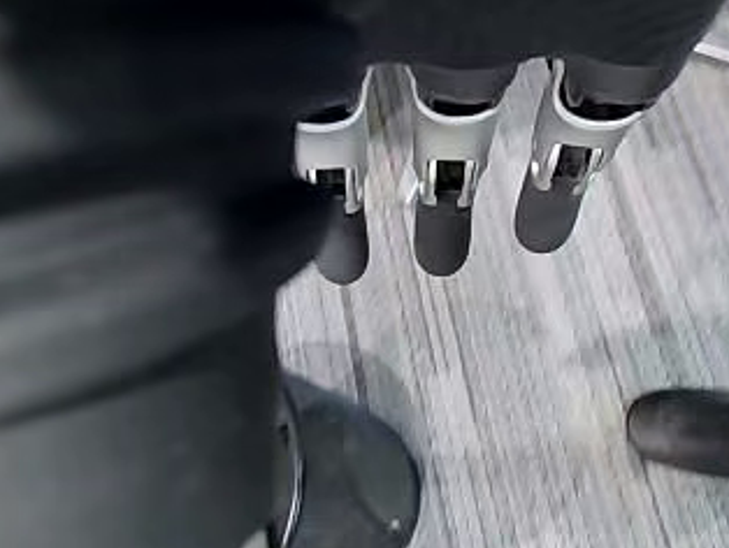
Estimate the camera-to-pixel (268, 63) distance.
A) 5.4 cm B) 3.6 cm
A
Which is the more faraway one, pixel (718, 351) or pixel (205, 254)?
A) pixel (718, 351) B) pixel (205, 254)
A
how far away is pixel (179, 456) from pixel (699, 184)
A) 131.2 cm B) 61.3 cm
B
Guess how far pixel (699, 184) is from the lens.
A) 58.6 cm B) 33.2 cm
A
